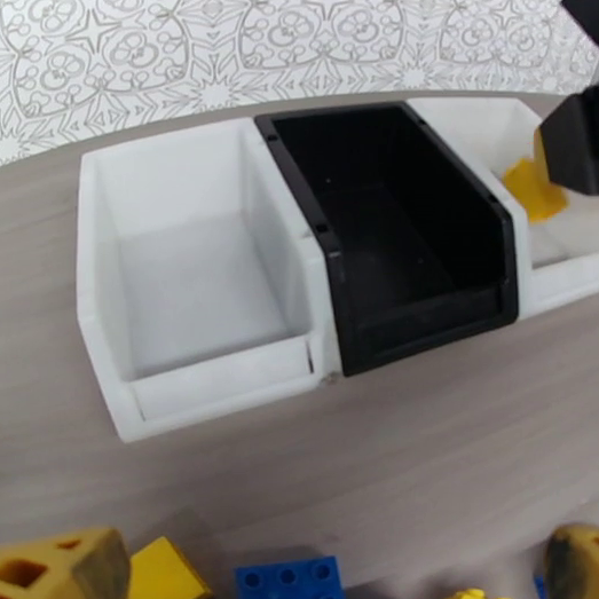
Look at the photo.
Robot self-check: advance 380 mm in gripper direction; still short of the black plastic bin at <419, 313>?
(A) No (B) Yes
(A)

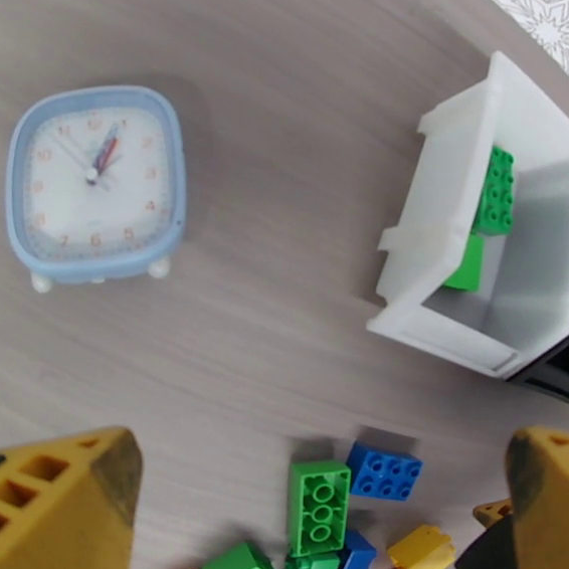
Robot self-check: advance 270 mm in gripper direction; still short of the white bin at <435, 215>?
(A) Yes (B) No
(B)

